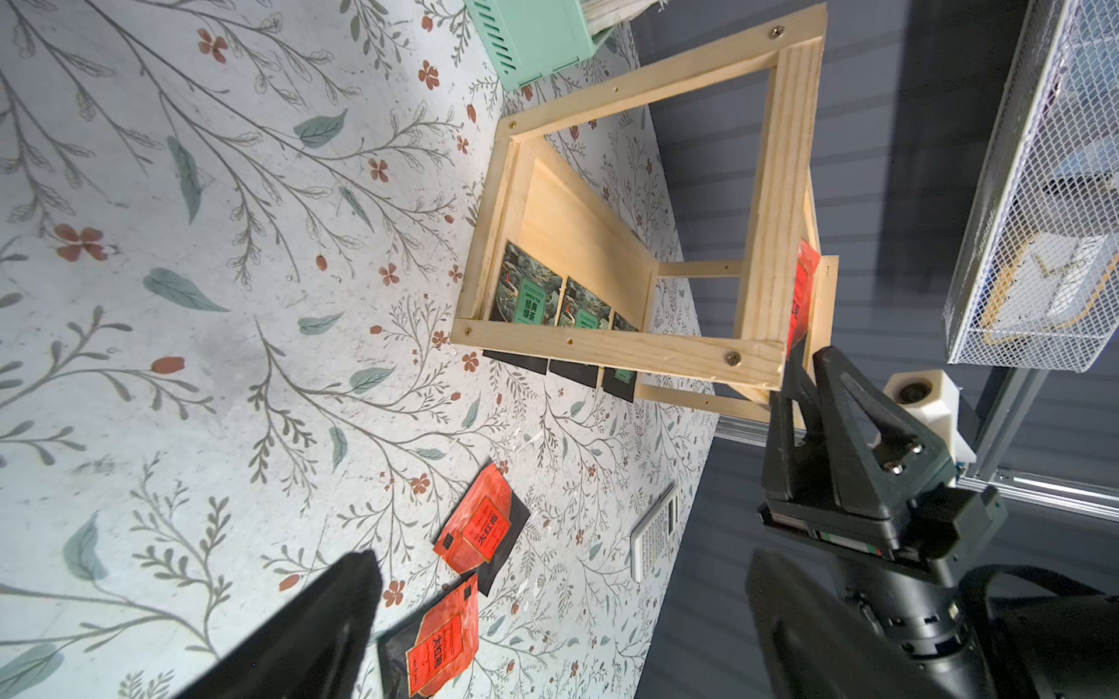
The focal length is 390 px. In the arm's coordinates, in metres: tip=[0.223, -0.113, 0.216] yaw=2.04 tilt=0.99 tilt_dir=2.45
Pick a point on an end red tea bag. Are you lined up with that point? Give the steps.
End red tea bag: at (487, 520)
Going straight down, the gripper lands at: (254, 420)
Gap right in the picture ≈ 0.159 m
Gap up in the picture ≈ -0.125 m
Picture right, in the arm's axes = (cos(yaw), sin(yaw)) = (cos(2.04), sin(2.04)) = (-0.452, 0.892)
Picture up, in the arm's axes = (-sin(yaw), cos(yaw)) = (-0.892, -0.452)
Move = gap right × picture right + gap up × picture up = 0.159 × (-0.452, 0.892) + (-0.125) × (-0.892, -0.452) = (0.040, 0.198) m
Goal = tip + move = (0.223, -0.113) + (0.040, 0.198) = (0.263, 0.085) m
Length of the move = √(0.040² + 0.198²) = 0.202 m
Lined up (within 0.02 m)? 0.202 ≥ 0.02, so no
